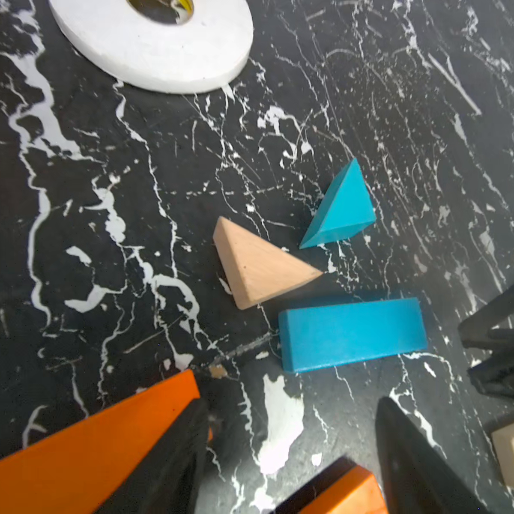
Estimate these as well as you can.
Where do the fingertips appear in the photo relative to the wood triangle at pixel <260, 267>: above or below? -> below
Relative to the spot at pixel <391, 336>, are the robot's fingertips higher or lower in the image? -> lower
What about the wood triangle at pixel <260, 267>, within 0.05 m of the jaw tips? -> no
